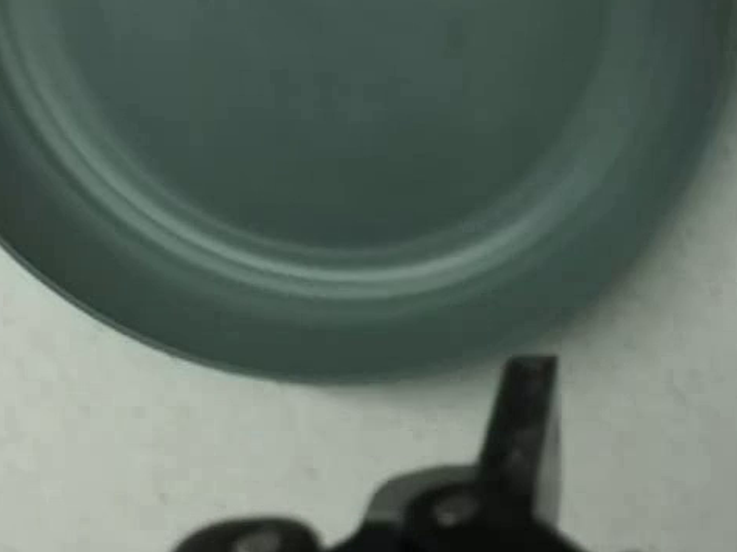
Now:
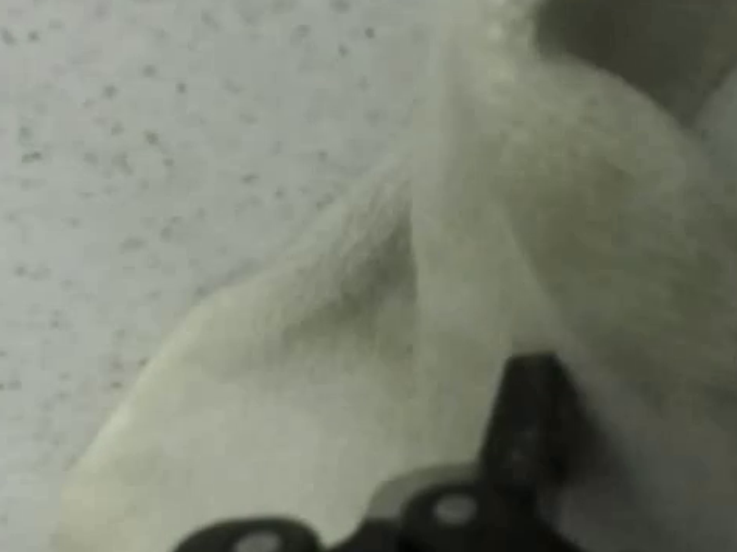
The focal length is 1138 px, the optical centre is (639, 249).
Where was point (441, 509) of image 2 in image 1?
on the gripper
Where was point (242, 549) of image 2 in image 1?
on the gripper
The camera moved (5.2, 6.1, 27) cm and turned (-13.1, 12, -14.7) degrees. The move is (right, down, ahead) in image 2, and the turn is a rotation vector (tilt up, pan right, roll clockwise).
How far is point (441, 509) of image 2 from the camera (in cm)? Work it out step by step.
Same point in image 1: it moves with the camera, so can't triangulate
Depth by eye ≈ 11.5 cm
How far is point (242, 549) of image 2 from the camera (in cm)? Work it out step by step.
Same point in image 1: it moves with the camera, so can't triangulate
Depth by eye ≈ 10.6 cm
